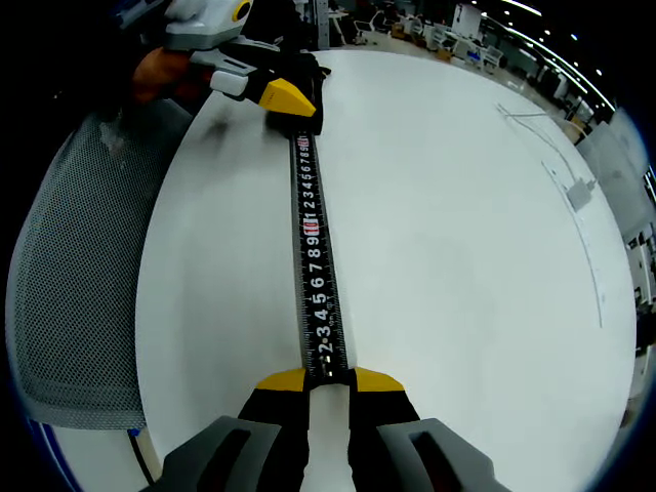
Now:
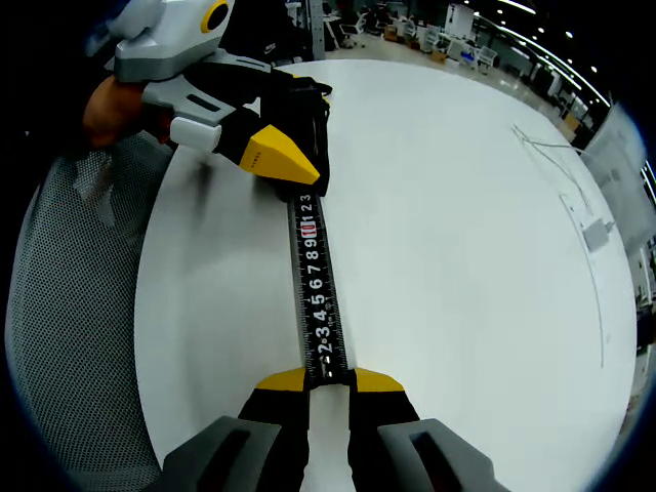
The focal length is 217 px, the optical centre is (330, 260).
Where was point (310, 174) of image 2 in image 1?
[308, 109]
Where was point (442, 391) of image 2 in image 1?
[425, 278]
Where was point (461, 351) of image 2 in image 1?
[440, 244]
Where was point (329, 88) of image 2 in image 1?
[329, 70]
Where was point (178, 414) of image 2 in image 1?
[169, 309]
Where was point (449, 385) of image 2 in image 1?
[432, 274]
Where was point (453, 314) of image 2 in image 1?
[428, 212]
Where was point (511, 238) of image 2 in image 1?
[484, 172]
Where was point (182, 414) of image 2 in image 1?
[173, 308]
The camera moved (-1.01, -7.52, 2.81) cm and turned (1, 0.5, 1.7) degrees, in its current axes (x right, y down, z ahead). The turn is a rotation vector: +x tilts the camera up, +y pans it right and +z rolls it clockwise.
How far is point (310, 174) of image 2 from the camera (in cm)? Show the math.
In image 1: (308, 109)
Lens distortion: too large to triangulate
Estimated depth ≈ 13.0 cm
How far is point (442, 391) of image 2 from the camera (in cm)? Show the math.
In image 1: (425, 278)
Lens distortion: too large to triangulate
Estimated depth ≈ 11.3 cm
